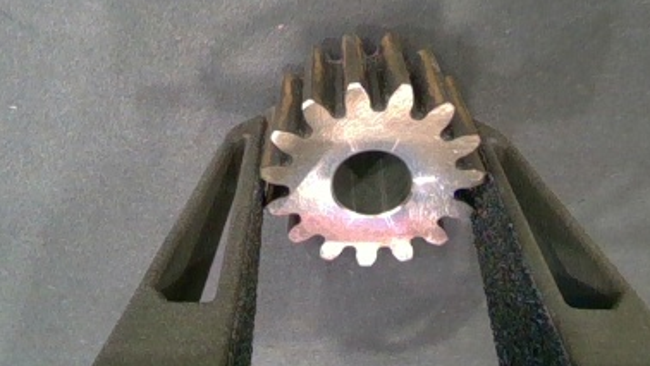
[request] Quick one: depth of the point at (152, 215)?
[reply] 14.8 centimetres or so.
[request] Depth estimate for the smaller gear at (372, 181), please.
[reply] About 11.3 centimetres.
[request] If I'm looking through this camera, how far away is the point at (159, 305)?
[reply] 7.6 centimetres from the camera.
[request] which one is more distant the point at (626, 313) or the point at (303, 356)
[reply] The point at (303, 356) is farther.
